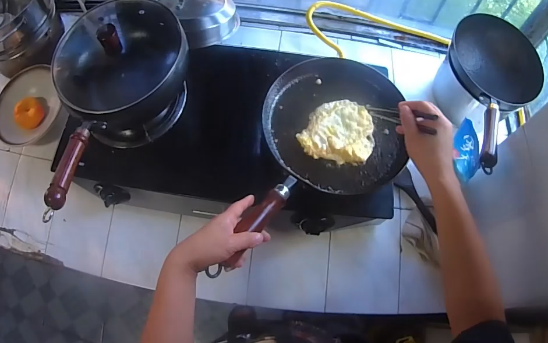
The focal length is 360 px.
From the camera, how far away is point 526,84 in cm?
66.4

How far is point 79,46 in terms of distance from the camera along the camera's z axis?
0.680 metres

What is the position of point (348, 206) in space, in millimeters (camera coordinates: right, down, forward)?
(141, 68, 672)

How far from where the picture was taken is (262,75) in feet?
2.470

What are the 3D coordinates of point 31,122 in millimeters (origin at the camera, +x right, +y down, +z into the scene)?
(-579, -97, 704)

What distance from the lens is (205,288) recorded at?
26.98 inches

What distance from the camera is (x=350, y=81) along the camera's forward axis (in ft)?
2.339

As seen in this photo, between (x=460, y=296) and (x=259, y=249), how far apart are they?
1.330 feet

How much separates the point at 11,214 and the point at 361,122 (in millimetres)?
827

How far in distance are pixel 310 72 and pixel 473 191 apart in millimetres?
422

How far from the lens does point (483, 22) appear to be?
0.745 metres

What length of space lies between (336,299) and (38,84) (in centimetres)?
85.3

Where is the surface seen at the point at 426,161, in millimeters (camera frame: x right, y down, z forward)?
(200, -11, 442)

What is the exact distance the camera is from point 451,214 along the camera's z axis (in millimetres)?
416

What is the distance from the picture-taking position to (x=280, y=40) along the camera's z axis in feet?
2.870

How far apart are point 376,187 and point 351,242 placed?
134 millimetres

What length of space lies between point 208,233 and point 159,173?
0.312m

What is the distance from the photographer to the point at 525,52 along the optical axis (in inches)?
26.68
